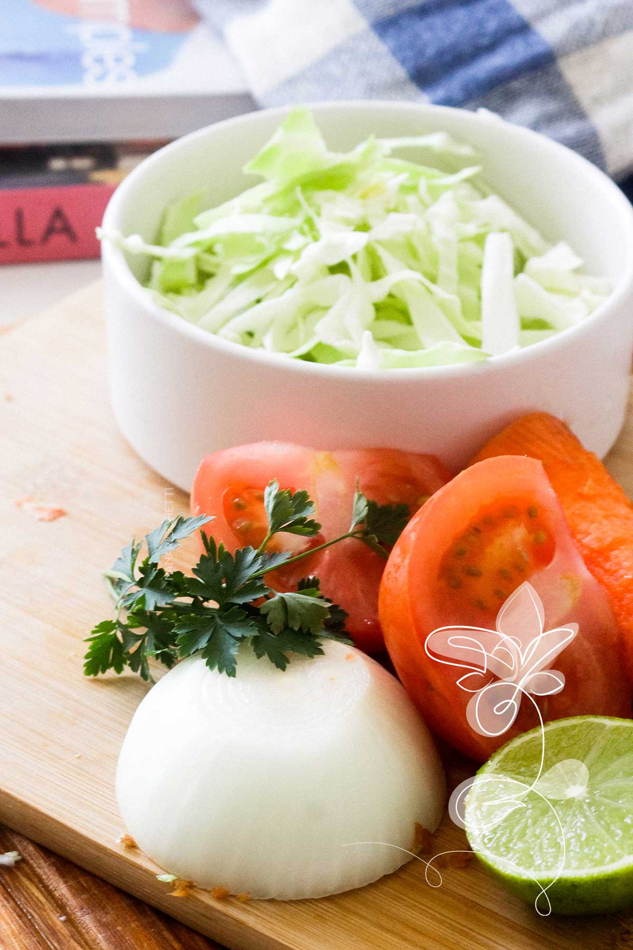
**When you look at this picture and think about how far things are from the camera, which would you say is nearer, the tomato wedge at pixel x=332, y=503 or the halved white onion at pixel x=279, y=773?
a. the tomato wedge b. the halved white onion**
b

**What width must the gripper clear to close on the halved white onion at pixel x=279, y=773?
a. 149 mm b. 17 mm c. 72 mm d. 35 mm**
c

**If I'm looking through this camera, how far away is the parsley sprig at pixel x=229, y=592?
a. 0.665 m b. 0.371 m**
b

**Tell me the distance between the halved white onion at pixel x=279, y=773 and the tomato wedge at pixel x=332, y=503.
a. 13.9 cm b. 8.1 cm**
b

